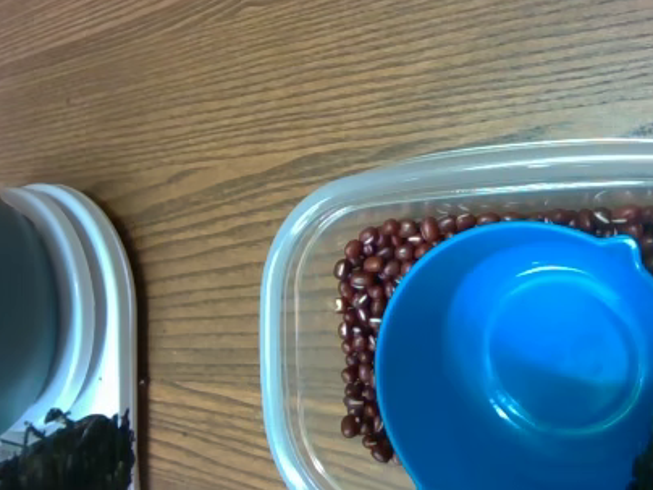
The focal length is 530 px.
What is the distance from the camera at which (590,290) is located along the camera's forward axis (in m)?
0.154

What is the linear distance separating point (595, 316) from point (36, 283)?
10.24 inches

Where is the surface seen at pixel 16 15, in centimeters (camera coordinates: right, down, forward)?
(-21.6, -16.2, 39.9)

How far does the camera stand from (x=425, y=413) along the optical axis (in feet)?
0.523

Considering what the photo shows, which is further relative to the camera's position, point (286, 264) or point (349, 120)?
point (349, 120)

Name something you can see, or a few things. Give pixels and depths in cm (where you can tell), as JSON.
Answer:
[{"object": "clear tub", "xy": [303, 434]}, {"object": "blue scoop", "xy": [542, 369], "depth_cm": 16.4}]

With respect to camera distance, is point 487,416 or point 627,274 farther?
point 487,416

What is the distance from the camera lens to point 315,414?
0.185 meters

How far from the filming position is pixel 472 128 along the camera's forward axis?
214mm

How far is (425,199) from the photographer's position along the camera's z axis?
0.513 ft

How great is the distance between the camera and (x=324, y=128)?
0.255m

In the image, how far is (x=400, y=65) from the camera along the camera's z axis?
23.3 centimetres

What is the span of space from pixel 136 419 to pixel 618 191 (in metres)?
0.284

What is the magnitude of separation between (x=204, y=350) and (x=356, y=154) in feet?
0.451

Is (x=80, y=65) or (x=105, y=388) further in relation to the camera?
(x=80, y=65)

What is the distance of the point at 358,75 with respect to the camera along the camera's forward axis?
245 mm

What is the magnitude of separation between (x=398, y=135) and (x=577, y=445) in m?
0.144

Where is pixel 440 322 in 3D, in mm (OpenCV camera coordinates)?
(37, 25, 167)
